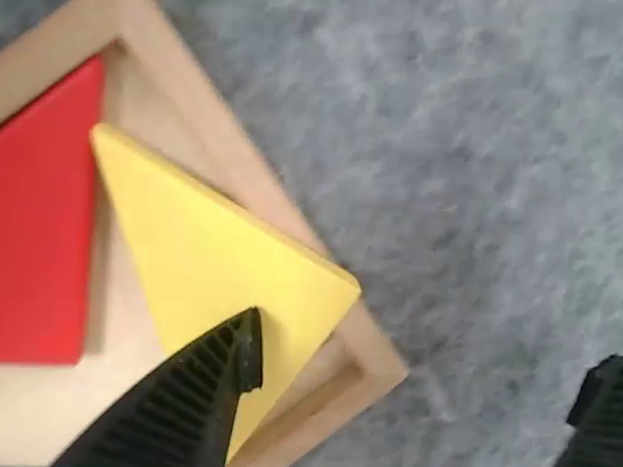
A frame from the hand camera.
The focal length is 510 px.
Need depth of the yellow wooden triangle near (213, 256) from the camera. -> 0.119 m
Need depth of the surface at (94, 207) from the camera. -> 0.116 m
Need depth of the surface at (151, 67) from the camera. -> 0.105 m
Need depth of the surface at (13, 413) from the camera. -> 0.126 m
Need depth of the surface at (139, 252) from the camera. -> 0.118 m
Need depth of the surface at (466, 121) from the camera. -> 0.135 m
